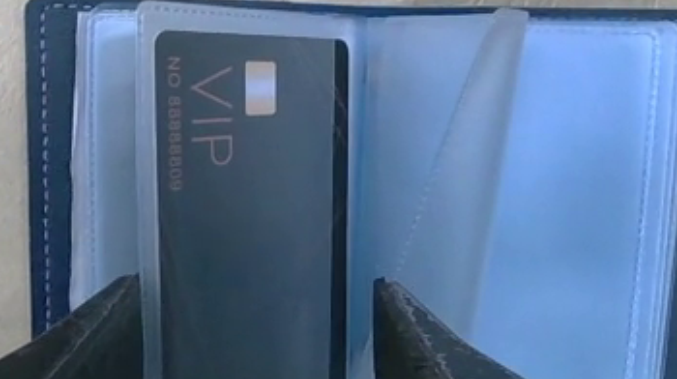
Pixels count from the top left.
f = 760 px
The Euclidean distance from the gripper fingertips to the dark grey credit card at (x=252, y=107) is 3.9 centimeters.
